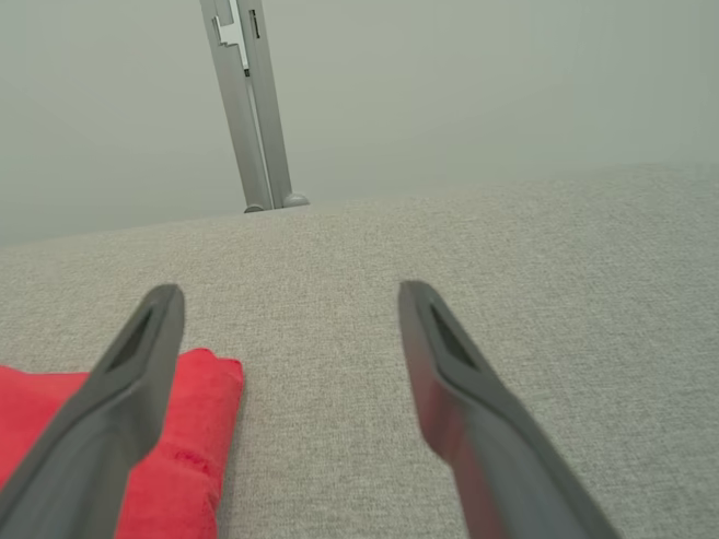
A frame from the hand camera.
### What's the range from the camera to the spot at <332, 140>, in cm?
70.6 cm.

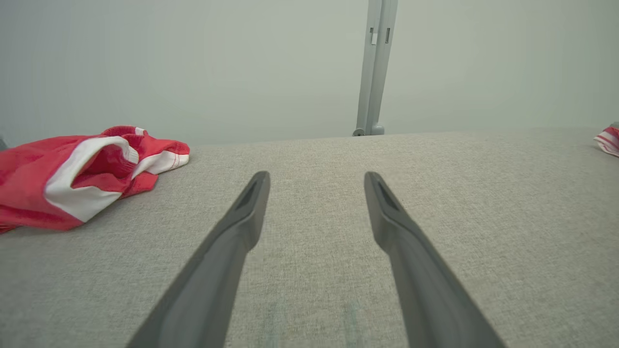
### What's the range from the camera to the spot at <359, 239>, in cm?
19.3 cm.

